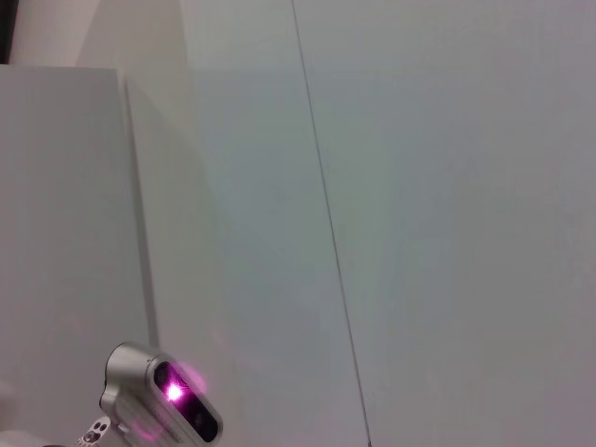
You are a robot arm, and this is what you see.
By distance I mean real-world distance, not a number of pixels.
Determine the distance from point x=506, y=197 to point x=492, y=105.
Approx. 7.0 centimeters

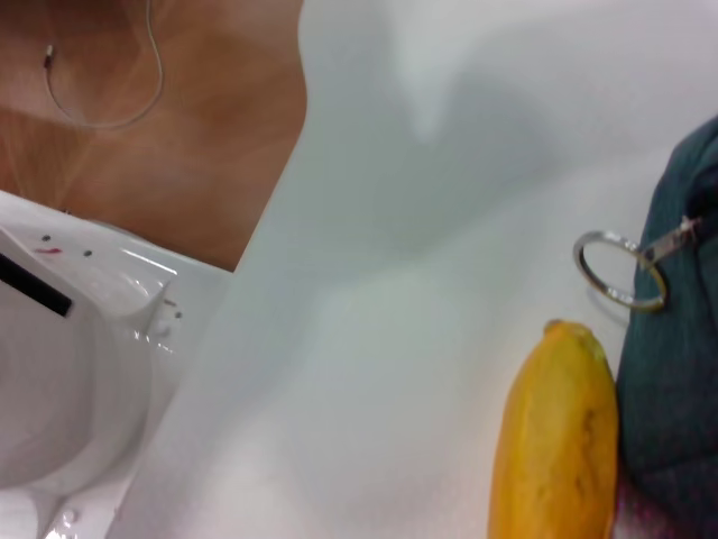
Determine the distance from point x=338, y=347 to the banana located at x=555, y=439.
Approx. 8.8 centimeters

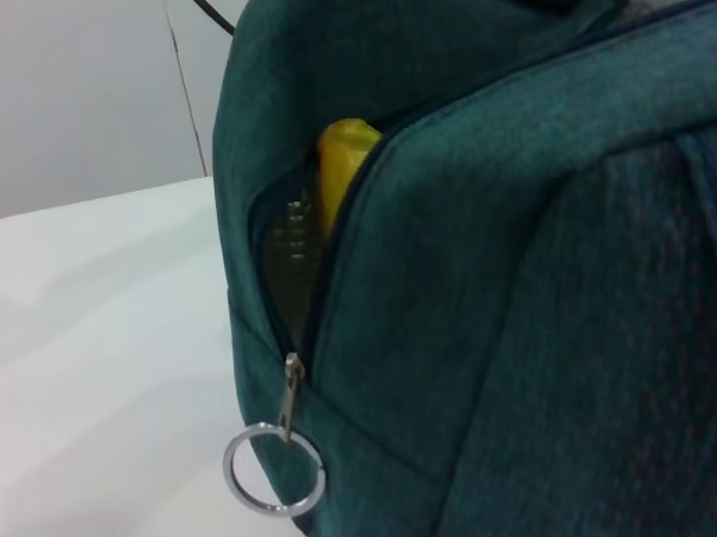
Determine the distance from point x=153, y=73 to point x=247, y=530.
Approx. 116.0 centimeters

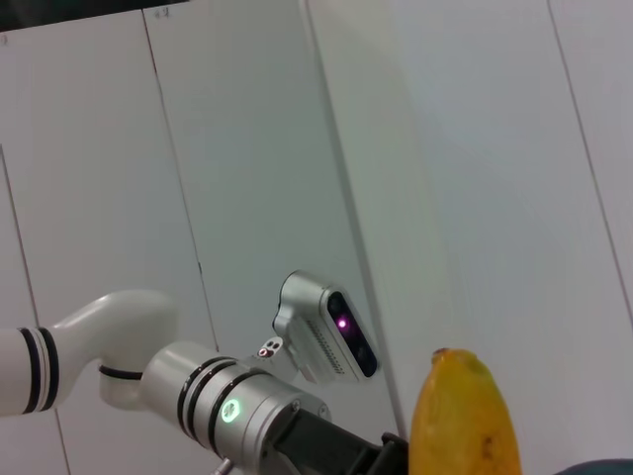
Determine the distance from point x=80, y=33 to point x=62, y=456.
Approx. 93.6 centimeters

